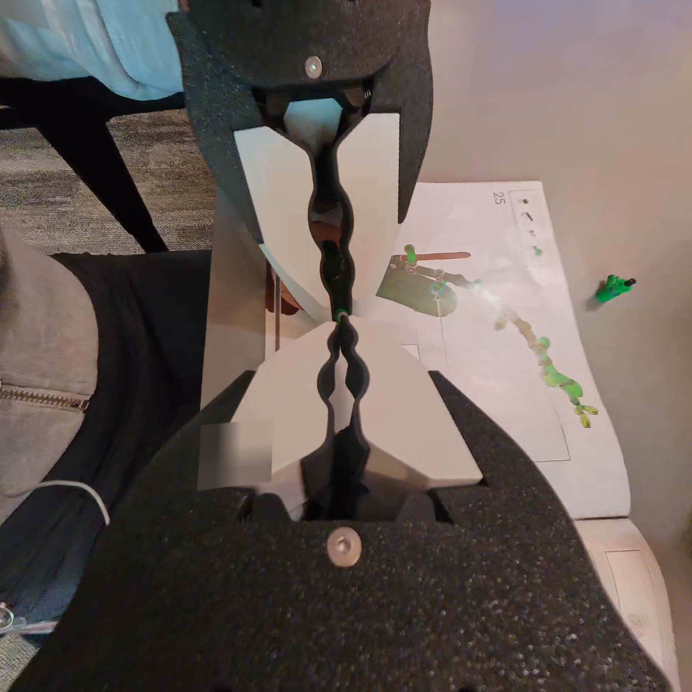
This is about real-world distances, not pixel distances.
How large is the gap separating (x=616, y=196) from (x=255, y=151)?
0.229 metres

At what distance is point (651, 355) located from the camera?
0.163m

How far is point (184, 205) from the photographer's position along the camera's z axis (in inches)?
39.73

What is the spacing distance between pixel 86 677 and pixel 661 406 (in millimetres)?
236

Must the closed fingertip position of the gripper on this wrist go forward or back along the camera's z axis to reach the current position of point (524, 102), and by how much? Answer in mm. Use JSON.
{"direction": "forward", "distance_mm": 69}

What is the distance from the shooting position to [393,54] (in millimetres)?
103

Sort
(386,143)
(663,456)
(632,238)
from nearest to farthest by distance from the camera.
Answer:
(386,143), (663,456), (632,238)

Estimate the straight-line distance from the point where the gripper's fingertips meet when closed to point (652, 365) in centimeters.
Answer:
17.5

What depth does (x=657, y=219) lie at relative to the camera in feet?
0.616

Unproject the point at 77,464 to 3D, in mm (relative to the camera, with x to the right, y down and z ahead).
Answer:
(-196, 87, 212)

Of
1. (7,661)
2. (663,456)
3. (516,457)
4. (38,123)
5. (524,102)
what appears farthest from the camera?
(7,661)

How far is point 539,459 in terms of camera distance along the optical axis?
0.480 ft

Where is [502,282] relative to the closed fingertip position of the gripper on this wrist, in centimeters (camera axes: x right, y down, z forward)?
(9.5, -2.8, 3.1)

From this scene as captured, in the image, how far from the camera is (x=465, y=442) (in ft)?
0.234

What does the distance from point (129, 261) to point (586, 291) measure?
1.349 feet

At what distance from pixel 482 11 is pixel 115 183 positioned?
1.296 ft

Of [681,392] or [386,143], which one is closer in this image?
[386,143]

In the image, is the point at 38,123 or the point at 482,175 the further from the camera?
the point at 38,123

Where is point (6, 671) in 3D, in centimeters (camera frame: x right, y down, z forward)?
(-77.5, 74.4, 66.3)

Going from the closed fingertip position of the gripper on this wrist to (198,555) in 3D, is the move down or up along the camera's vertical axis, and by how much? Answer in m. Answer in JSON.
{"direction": "down", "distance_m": 0.045}

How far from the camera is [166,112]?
1.112 metres

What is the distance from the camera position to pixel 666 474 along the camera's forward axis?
5.79 inches

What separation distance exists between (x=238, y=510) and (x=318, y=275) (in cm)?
10.2

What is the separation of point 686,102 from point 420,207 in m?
0.225

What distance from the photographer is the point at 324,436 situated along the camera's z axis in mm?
73

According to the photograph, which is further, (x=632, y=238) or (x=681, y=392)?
(x=632, y=238)

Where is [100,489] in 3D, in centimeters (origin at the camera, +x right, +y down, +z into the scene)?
(-19.3, 11.3, 22.8)
